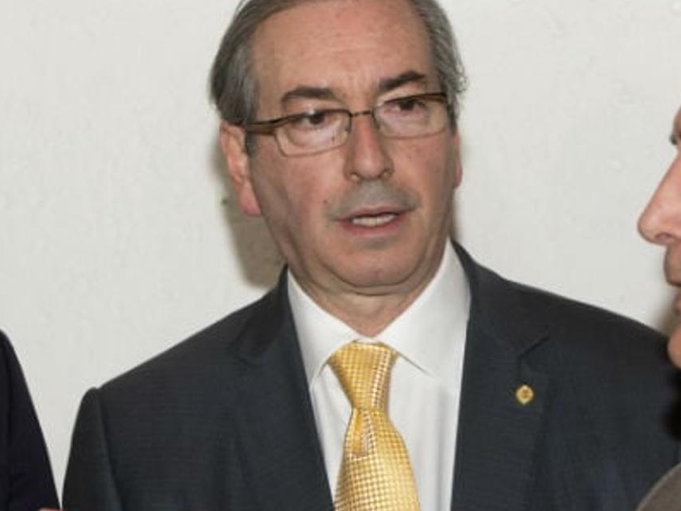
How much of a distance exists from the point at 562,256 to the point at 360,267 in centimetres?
56

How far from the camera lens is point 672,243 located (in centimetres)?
204

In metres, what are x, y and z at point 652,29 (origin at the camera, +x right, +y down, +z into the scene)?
(0.47, -0.34, 2.87)

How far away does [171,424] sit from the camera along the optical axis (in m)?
2.58

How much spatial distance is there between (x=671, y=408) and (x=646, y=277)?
41 cm

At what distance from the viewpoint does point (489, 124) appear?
2.98 m

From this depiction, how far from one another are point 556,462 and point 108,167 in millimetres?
1064

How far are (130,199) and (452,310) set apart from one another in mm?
799

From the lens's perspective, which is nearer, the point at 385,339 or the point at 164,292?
the point at 385,339

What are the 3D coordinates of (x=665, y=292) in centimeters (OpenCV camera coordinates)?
(50, 6, 291)

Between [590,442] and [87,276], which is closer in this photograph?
[590,442]

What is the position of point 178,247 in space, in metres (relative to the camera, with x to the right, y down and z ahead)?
(-0.27, -0.01, 3.18)

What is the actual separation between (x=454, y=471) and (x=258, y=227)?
789mm

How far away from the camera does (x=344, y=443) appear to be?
8.27 feet

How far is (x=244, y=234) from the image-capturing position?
3151mm

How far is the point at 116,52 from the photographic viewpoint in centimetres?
319

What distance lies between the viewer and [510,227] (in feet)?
9.81

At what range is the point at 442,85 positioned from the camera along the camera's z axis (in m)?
2.65

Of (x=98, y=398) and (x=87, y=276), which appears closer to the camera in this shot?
(x=98, y=398)

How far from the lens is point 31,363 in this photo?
326 cm

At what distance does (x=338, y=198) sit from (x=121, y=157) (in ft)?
2.54
